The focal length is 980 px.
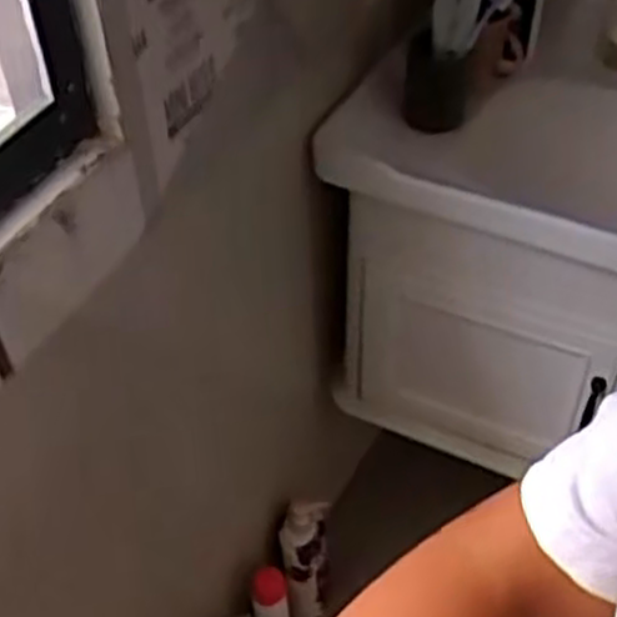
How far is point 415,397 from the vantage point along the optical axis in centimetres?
138.6

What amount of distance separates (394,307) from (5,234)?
639 millimetres

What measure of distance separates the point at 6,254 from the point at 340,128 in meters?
0.50

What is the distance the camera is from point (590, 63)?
137.8cm

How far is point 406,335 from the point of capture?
1320mm

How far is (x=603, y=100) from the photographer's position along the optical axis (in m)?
1.29

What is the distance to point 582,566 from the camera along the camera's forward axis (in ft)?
1.11

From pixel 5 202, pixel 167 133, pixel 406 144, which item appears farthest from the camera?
pixel 406 144

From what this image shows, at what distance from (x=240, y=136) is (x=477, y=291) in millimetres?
350

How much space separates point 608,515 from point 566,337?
2.877 feet

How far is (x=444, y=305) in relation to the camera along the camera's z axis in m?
1.26

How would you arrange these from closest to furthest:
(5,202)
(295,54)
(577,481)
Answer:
(577,481), (5,202), (295,54)

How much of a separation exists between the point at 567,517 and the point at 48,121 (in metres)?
0.59

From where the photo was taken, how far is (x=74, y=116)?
2.688 feet

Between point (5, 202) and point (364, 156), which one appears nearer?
point (5, 202)

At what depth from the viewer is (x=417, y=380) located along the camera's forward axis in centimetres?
136.2

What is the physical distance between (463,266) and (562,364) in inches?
6.86

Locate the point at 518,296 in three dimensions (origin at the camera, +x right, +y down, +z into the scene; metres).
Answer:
(0.252, -0.013, 1.181)

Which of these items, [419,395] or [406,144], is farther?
[419,395]

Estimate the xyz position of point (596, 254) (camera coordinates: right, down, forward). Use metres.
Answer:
(0.316, -0.058, 1.086)

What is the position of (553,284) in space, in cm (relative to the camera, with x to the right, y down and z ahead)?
(28.3, -2.7, 113.7)

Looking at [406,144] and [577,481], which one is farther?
[406,144]

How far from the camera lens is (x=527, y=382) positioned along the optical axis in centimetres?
126.5
